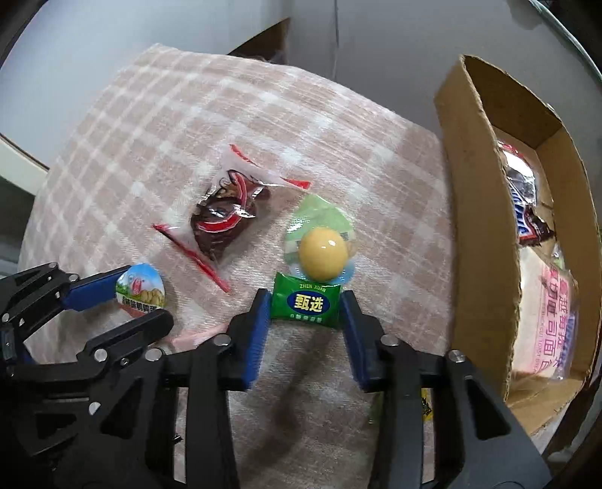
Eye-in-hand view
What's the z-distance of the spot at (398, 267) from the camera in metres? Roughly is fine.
Around 0.13 metres.
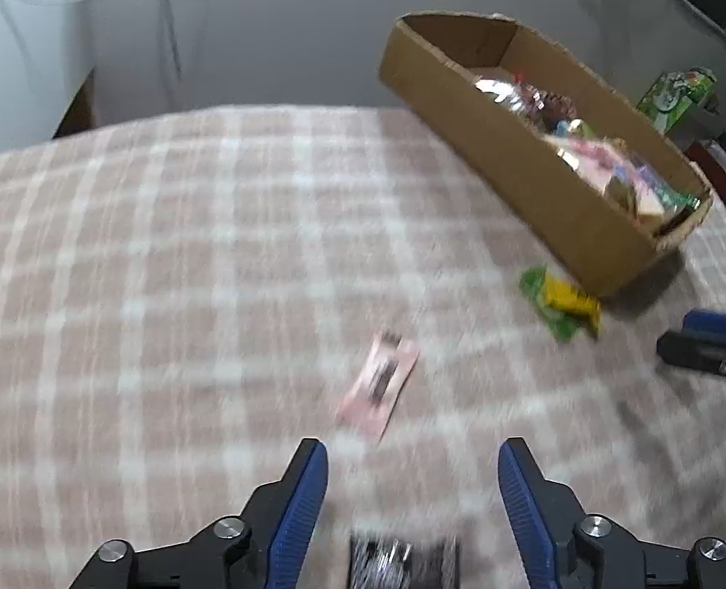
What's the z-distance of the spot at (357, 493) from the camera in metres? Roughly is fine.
Around 0.16 metres.
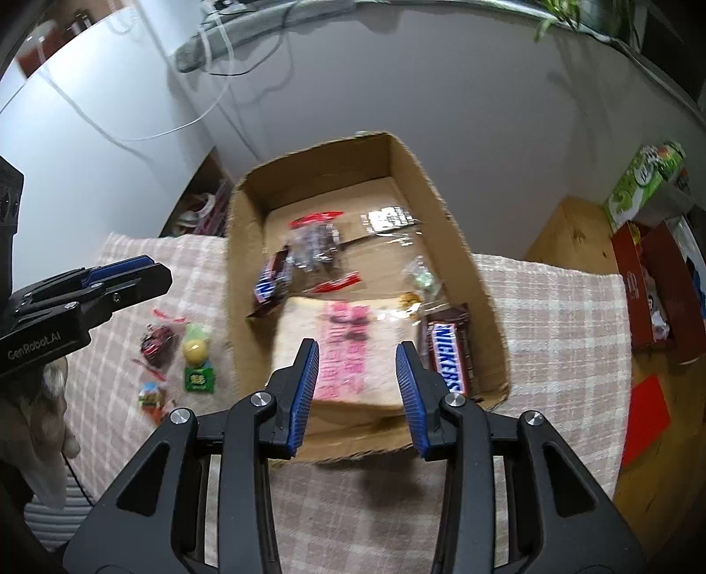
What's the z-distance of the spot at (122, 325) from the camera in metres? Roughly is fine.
Around 0.27 metres.
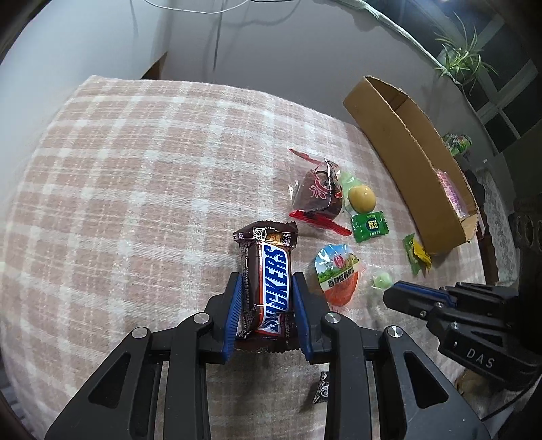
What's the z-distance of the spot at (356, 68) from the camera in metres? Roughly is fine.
Around 0.46 metres.
